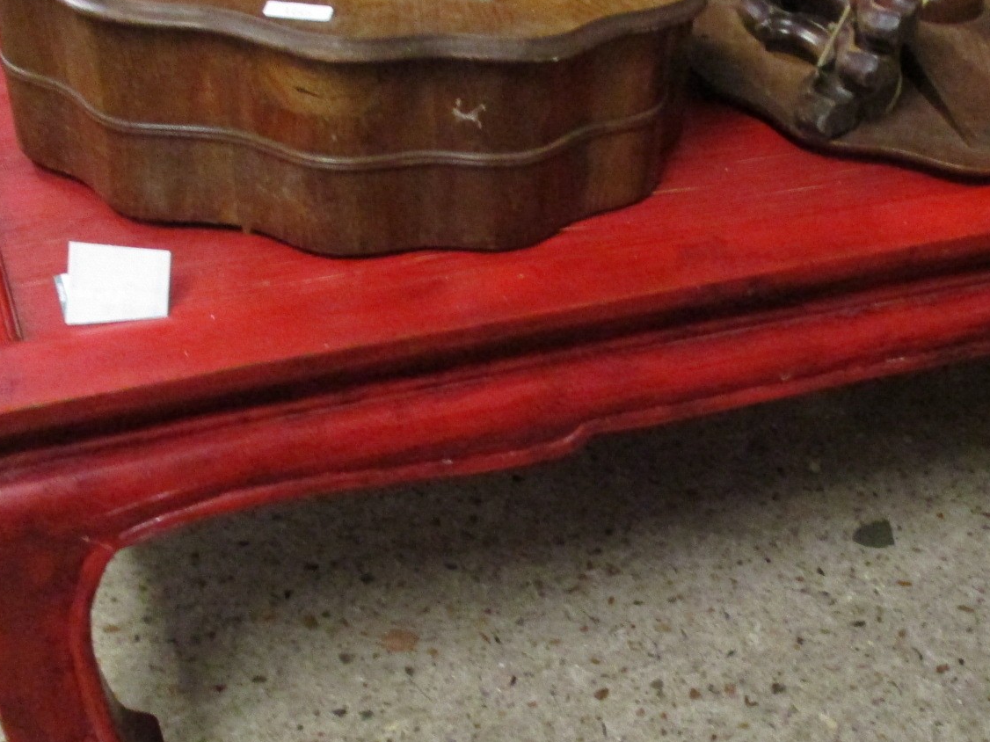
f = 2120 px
### distance camera the red painted coffee table located at (571, 317)
5.2 ft.

### distance camera the point at (292, 360)
5.0 ft.

### distance camera the small white tag on tray located at (114, 285)
5.1 ft.

### distance camera the red wooden leg located at (44, 652)
5.1 ft.

### distance camera the table apron located at (654, 373)
5.4 ft.

### distance camera the point at (757, 147)
6.0 ft.

### Looking at this photo, what's the depth of the point at (310, 57)?
4.9 ft.

### What's the depth of the point at (273, 41) in this frame?
4.9 ft.

